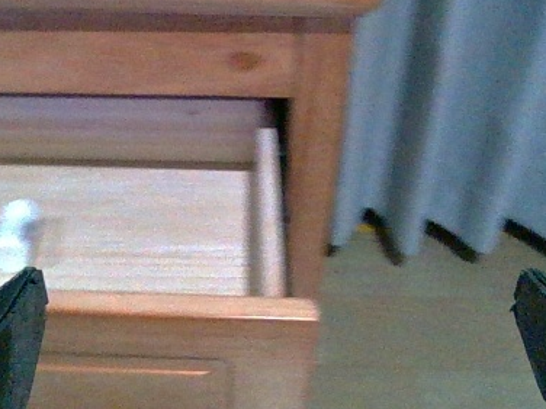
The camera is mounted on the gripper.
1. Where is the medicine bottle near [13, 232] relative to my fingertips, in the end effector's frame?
Left by 17.1 centimeters, down by 19.4 centimeters, forward by 27.1 centimeters.
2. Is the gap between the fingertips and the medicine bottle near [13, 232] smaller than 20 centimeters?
Nope.
